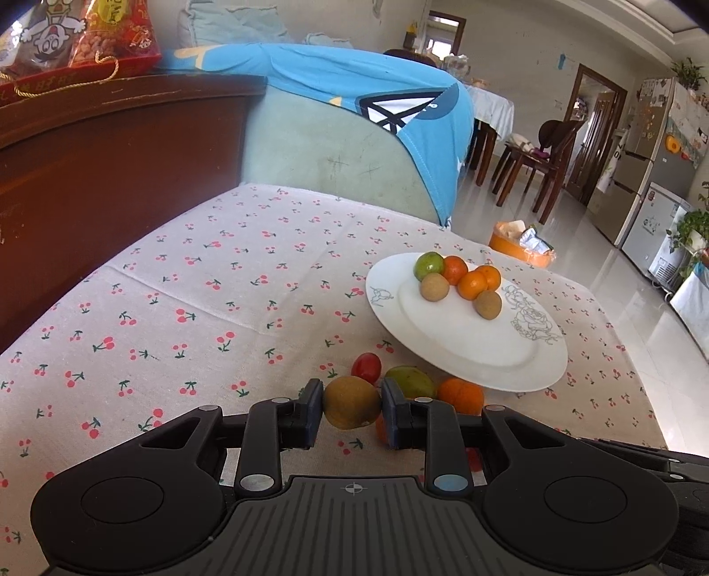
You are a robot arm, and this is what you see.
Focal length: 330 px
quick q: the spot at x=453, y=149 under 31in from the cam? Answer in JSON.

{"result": true}

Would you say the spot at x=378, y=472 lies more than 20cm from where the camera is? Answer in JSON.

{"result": false}

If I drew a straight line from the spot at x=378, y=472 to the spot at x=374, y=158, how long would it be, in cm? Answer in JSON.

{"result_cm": 39.5}

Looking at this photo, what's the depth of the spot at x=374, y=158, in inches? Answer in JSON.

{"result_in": 16.8}

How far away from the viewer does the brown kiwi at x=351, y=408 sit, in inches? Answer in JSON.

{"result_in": 5.2}

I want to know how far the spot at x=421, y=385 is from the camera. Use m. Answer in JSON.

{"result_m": 0.203}

